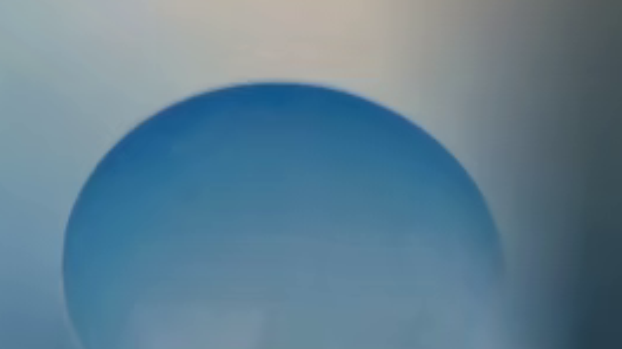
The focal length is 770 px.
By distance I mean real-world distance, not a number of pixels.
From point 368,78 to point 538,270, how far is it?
0.026 m

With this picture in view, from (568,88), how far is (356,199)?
22 millimetres

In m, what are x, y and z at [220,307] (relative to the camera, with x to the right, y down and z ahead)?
(-0.009, 0.014, 0.079)

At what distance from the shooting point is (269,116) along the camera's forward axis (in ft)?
0.234

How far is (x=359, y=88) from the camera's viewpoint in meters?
0.070

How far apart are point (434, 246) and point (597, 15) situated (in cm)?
2.6

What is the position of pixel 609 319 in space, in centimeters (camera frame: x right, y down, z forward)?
(3.0, 1.5, 7.8)

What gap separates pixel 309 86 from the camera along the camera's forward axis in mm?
70

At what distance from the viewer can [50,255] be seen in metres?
0.076

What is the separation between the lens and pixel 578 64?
0.069m

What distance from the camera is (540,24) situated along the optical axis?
68 millimetres

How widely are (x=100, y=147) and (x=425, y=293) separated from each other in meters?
0.035

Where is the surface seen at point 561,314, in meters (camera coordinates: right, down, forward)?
(0.025, 0.014, 0.078)

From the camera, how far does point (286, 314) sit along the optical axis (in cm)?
7.9

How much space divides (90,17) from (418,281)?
4.0 centimetres

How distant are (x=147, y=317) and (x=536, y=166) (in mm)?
42

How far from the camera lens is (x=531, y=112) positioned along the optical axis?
7.0 cm

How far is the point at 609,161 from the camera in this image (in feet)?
0.236
